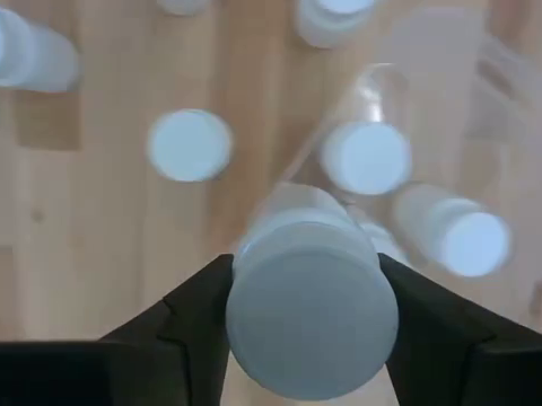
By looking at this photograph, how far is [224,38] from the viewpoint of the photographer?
0.781 ft

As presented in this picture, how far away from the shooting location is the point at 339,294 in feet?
0.243

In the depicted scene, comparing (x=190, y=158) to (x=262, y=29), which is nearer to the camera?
(x=190, y=158)

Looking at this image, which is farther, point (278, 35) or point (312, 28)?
point (278, 35)

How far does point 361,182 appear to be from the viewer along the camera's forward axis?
0.182 metres

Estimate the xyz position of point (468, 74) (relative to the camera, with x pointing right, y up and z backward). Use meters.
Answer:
(0.130, 0.085, -0.243)

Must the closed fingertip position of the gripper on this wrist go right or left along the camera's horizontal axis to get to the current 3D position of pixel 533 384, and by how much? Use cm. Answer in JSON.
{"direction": "right", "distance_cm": 2.4}

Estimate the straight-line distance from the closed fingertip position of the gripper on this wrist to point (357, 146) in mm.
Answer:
90

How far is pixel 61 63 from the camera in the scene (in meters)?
0.219

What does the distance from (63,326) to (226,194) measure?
0.167 m

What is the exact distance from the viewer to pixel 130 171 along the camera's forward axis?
0.256m

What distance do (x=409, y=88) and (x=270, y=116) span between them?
94 millimetres

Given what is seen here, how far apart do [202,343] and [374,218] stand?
211mm

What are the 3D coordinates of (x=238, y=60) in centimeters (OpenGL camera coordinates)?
(-2.1, 9.4, -24.1)

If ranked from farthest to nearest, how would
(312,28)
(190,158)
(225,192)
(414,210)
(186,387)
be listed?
(225,192) > (414,210) > (312,28) > (190,158) > (186,387)

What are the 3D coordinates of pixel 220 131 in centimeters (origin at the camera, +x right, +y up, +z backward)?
(-2.7, 3.8, -19.4)

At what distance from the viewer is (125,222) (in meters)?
0.263

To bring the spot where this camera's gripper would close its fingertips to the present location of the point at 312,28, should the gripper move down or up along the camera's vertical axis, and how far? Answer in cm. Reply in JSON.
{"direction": "up", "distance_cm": 11.8}

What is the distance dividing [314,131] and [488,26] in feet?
0.425

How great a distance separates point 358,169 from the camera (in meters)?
0.181

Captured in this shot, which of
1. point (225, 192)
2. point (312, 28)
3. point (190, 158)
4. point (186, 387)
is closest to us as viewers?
point (186, 387)

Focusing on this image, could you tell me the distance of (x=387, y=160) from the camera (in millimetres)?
180

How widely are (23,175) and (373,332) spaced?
0.889 feet

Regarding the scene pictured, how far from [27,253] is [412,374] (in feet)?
0.934

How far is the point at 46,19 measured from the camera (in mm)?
235

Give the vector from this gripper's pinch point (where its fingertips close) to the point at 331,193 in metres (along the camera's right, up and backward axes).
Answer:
(0.033, 0.026, -0.149)

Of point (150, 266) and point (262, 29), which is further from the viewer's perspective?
point (150, 266)
